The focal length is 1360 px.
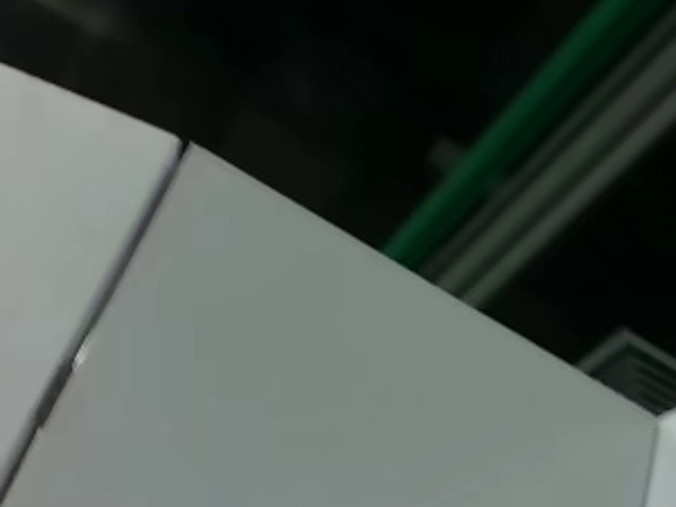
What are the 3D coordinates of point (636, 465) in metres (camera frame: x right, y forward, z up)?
(0.220, 0.989, -0.156)

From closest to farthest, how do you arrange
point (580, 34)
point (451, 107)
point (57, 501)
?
1. point (57, 501)
2. point (580, 34)
3. point (451, 107)

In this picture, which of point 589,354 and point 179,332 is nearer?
point 179,332

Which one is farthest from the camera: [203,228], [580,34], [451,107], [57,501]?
[451,107]

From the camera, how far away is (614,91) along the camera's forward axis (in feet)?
8.66

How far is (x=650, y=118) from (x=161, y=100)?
4.231ft

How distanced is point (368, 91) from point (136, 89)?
59.1 centimetres

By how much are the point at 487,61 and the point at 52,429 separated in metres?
2.28

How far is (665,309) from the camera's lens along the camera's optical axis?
3085 millimetres

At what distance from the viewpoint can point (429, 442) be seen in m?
0.91

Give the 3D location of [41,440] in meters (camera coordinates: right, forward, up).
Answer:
(-0.170, 0.792, -0.108)

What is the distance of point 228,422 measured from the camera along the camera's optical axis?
2.793 feet

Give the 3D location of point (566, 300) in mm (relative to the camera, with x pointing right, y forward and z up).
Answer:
(538, 3187, -110)

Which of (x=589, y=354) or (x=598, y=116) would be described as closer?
(x=598, y=116)

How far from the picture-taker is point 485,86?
9.909 ft

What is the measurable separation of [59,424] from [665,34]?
6.367 feet

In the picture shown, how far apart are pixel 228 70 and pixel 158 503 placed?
2.51 m

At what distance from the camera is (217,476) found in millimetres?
826

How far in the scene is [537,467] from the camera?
0.94 m

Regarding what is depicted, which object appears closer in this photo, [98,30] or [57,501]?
[57,501]

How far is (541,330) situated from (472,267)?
344mm

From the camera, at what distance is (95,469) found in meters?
0.80

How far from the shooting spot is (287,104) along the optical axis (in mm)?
3276
